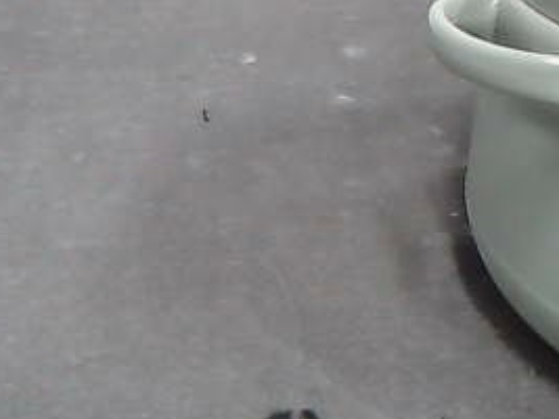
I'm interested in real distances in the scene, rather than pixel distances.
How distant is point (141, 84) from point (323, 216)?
0.19 m

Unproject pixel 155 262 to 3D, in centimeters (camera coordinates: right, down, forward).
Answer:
(-5.1, 2.2, 39.3)

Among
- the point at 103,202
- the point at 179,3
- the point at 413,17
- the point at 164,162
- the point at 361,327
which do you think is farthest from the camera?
the point at 179,3

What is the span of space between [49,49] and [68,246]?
248mm

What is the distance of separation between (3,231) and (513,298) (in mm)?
225

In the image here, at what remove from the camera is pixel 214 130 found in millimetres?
502

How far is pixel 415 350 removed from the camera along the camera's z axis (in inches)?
13.24

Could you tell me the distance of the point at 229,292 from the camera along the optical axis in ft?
1.22

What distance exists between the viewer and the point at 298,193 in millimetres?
439

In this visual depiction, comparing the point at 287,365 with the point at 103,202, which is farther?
the point at 103,202

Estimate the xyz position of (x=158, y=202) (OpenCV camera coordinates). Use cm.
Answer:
(-5.6, -0.3, 43.7)

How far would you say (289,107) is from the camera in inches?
20.55

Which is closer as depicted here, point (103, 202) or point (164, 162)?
point (103, 202)

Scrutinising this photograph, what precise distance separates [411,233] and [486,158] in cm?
8.8

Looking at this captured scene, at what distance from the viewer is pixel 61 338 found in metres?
0.35

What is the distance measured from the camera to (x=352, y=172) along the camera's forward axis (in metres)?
0.46

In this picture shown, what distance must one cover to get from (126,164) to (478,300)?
197 mm

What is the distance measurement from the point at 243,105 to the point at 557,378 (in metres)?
0.26

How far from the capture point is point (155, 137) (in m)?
0.50

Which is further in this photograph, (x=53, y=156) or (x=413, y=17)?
(x=413, y=17)

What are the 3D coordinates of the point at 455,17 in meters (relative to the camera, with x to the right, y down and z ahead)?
(0.052, -0.057, 0.284)

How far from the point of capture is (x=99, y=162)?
0.48 meters

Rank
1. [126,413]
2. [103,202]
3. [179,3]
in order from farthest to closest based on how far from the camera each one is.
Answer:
[179,3], [103,202], [126,413]
